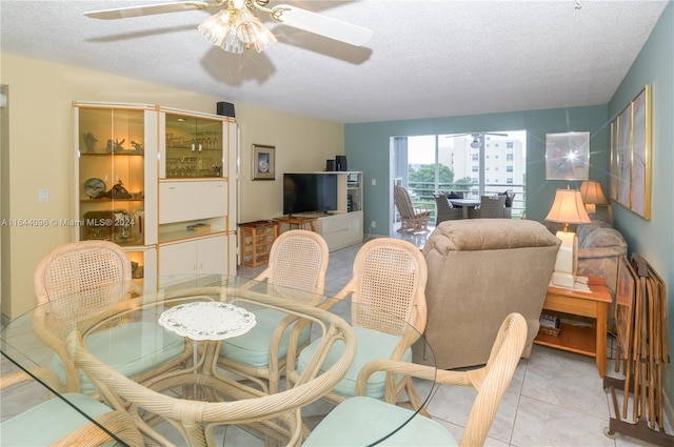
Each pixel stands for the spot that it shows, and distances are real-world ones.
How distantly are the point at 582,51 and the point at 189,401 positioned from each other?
12.3 feet

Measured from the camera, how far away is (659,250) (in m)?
2.49

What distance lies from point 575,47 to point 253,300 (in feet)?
10.2

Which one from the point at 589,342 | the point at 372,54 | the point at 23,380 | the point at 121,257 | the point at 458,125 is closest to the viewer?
the point at 23,380

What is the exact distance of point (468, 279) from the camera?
2.32 metres

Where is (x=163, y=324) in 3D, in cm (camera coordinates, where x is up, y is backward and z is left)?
(-47, -189, 81)

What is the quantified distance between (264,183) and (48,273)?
4359 mm

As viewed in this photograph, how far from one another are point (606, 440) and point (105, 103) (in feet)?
14.7

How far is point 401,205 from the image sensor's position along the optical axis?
27.8 ft

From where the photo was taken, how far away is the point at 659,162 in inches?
98.3

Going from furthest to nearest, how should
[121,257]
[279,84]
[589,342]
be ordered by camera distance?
[279,84] → [589,342] → [121,257]

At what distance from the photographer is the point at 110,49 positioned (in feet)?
10.9

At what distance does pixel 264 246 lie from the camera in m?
5.93

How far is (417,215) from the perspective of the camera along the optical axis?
8.62 m

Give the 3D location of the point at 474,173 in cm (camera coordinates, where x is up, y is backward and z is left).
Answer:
(116, -932, -317)

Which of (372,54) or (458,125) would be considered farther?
(458,125)

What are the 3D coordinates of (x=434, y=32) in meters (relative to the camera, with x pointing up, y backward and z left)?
(1.35, -2.84, -0.68)

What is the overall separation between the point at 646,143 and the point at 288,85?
133 inches

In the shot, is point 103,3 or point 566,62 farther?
point 566,62

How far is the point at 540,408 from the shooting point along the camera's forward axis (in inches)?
88.0

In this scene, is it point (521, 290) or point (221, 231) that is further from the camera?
point (221, 231)

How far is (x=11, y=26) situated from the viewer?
2.79m

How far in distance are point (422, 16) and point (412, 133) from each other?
489 centimetres
